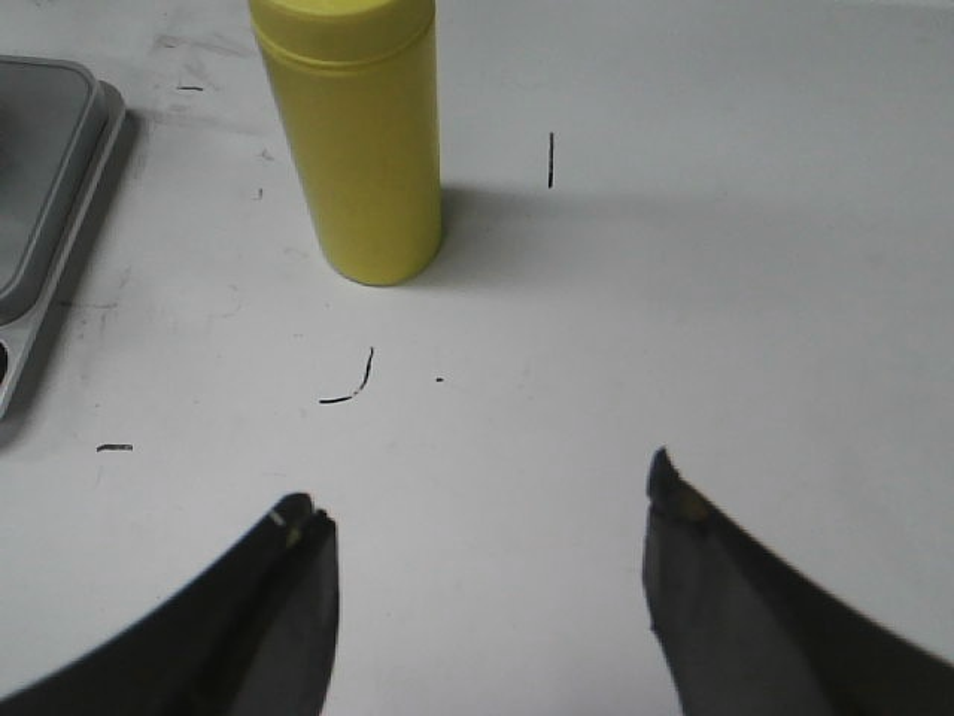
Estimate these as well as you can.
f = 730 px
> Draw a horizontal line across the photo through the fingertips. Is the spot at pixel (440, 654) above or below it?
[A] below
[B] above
[A] below
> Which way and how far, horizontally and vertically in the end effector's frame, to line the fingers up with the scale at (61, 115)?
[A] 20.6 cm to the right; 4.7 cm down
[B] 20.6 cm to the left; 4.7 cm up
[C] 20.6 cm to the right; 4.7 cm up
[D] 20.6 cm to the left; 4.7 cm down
[B] 20.6 cm to the left; 4.7 cm up
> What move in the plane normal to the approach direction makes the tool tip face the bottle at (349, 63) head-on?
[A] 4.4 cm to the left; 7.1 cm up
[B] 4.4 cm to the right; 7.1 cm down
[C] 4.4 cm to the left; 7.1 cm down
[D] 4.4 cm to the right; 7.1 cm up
[A] 4.4 cm to the left; 7.1 cm up
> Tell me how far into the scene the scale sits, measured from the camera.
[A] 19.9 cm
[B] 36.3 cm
[B] 36.3 cm
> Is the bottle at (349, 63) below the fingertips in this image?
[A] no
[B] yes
[A] no
